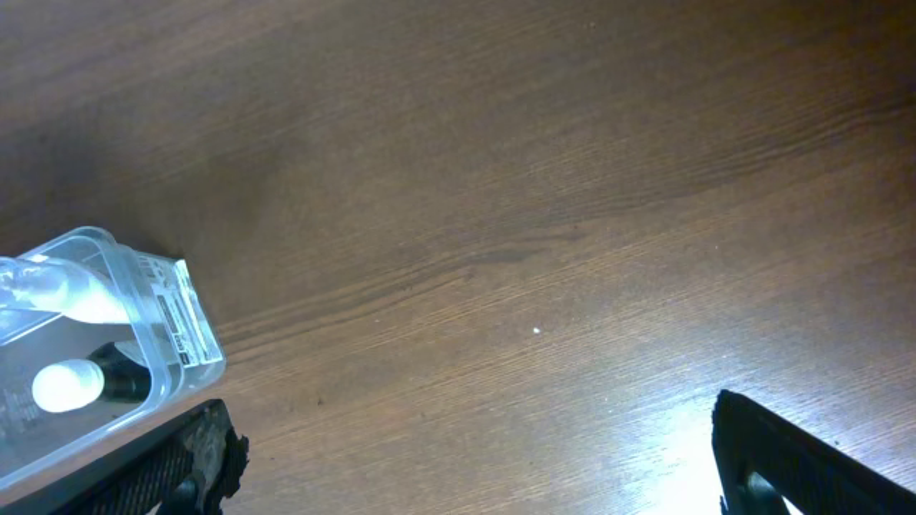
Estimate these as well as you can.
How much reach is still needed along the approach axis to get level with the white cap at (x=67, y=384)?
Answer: approximately 15.0 centimeters
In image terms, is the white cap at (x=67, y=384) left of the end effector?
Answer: yes
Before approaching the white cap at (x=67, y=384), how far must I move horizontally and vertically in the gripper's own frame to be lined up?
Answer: 23.7 centimeters to the left, 11.7 centimeters down
